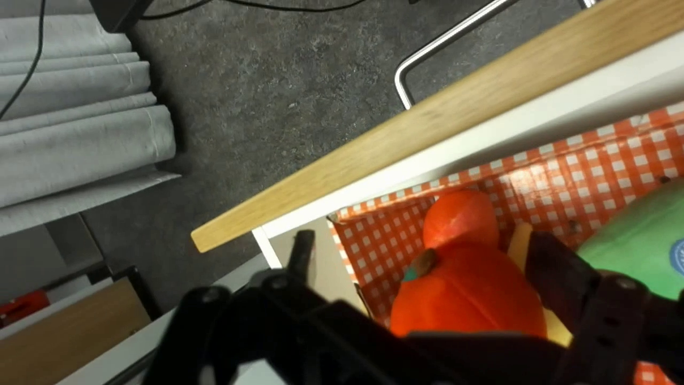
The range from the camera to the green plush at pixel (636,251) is 0.17 m.
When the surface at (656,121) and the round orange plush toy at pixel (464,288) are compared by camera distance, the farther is the round orange plush toy at pixel (464,288).
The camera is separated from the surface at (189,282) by 2.20 m.
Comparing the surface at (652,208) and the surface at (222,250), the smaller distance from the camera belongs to the surface at (652,208).
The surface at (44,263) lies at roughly 2.23 m from the camera.
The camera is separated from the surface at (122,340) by 2.16 m.
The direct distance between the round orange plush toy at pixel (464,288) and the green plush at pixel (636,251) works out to 0.07 m.
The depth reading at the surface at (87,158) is 1.36 m.
